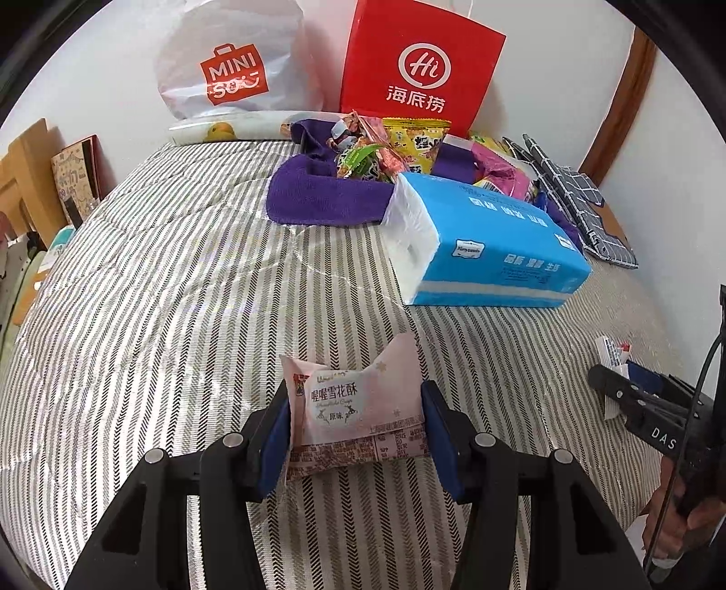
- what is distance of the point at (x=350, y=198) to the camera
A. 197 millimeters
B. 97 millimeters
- A.
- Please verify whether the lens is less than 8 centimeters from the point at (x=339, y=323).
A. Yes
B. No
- B.
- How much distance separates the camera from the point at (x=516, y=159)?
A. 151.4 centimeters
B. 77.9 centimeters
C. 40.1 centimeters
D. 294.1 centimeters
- C.
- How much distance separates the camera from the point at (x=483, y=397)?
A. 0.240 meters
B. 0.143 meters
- B.
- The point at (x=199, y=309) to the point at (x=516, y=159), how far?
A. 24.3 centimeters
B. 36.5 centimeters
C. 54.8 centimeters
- C.
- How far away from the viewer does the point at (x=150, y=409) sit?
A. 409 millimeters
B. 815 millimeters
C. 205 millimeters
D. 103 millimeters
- D.
